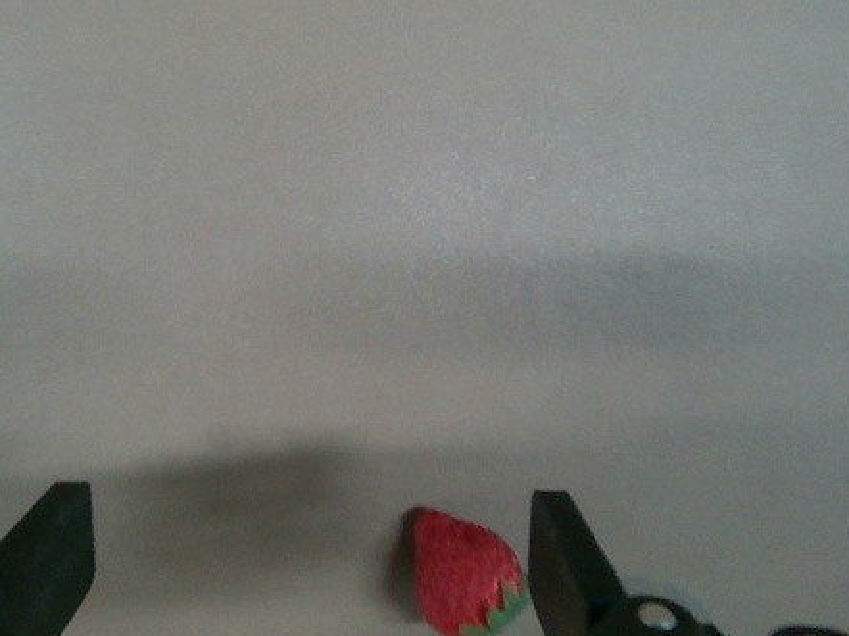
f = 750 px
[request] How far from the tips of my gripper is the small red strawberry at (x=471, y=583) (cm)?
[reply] 6 cm.
